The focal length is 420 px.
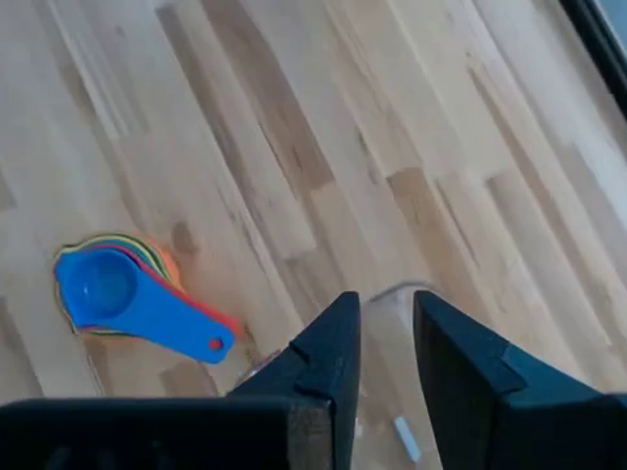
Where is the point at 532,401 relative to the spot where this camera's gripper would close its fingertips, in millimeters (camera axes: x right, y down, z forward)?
(9, 3, -54)

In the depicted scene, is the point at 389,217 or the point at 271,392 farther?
the point at 389,217

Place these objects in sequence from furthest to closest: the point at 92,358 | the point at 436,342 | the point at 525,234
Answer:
1. the point at 525,234
2. the point at 92,358
3. the point at 436,342

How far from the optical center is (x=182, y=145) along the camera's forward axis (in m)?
0.41

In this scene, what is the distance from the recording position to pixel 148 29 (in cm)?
42.8

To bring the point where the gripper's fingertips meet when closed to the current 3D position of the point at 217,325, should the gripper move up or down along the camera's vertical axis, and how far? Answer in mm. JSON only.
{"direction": "down", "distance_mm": 50}

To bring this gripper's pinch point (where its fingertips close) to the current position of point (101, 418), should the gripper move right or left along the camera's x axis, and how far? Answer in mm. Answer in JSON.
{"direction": "left", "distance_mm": 37}

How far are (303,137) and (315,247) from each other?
0.11 m

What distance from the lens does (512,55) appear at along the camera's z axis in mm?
437

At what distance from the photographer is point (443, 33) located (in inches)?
17.24

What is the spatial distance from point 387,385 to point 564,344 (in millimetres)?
184

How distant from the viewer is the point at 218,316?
32.9 cm

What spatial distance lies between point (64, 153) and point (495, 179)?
0.41 m

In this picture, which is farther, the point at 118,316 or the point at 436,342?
the point at 118,316

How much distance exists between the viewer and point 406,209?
41.0cm

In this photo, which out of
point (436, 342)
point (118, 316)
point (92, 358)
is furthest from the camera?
point (92, 358)

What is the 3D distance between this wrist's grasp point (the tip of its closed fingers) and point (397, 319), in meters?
0.30

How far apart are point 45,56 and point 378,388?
442 mm

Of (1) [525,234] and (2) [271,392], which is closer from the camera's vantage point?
(2) [271,392]

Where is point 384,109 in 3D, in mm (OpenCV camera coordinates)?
(73, -128, 424)

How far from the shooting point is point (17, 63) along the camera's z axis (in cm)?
41.9

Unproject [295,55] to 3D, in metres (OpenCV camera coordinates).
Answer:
(-0.017, -0.181, 0.429)

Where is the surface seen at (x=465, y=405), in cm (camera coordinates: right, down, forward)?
(2.6, 2.9, 7.0)

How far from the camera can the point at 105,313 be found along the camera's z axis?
320 mm

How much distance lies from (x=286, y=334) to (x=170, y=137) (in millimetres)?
216

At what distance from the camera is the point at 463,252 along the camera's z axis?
405mm

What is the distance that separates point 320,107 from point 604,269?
33.4 centimetres
